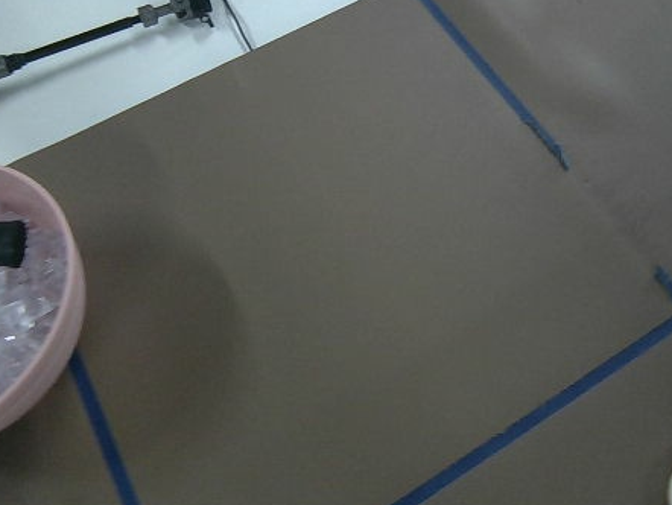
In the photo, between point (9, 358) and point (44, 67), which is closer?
point (9, 358)

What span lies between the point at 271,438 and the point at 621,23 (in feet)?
1.552

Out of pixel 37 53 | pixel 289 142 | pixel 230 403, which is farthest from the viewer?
pixel 37 53

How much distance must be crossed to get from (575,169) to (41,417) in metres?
0.443

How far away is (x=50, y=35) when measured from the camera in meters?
0.692

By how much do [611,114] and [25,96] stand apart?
0.524 metres

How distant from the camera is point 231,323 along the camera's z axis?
0.535 m

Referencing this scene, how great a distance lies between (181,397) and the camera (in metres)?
0.515

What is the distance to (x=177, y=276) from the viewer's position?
55.4cm

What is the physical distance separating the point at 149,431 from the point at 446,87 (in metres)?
0.364

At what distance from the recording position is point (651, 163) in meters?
0.561

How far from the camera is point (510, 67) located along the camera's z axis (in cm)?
61.2

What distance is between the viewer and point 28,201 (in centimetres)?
51.0

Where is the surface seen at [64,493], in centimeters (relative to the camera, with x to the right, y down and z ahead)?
(-18.0, 16.0, 49.6)

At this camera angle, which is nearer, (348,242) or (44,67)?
(348,242)

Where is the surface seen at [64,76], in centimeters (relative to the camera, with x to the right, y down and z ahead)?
(-24.9, -16.2, 66.7)

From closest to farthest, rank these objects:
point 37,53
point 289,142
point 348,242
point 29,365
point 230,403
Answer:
1. point 29,365
2. point 230,403
3. point 348,242
4. point 289,142
5. point 37,53

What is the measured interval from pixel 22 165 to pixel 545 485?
1.575 feet

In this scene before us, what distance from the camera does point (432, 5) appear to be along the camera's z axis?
0.649 meters

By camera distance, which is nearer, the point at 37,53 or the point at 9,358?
the point at 9,358

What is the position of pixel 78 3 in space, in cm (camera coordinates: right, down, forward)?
(-25.3, -24.5, 70.7)

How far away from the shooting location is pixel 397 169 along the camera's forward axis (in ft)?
1.898

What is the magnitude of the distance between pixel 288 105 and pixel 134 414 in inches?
10.95
